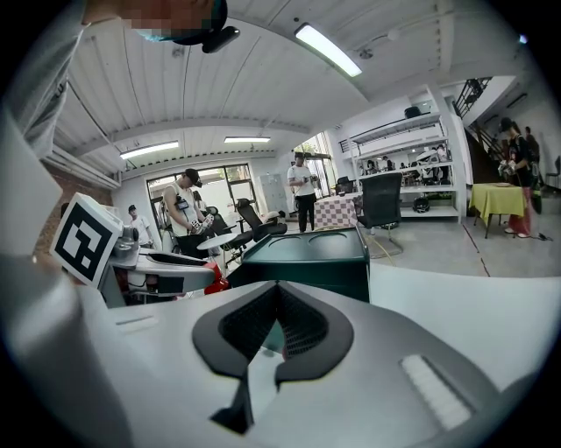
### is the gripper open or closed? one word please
open

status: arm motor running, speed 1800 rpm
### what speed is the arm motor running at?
1800 rpm

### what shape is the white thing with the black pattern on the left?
roughly a cube

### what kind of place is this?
it's a big indoor workshop with shelves, chairs and people standing around.

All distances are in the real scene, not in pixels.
### How far does the point at [262, 168] sit from the point at [240, 136]?
6.5 feet.

### Please identify which of the box at pixel [307, 255] and the point at [184, 155] is nearest the camera.
The box at pixel [307, 255].

### Roughly how far is the box at pixel [307, 255] from the point at [184, 155] in the actual scene?
15.0 feet.

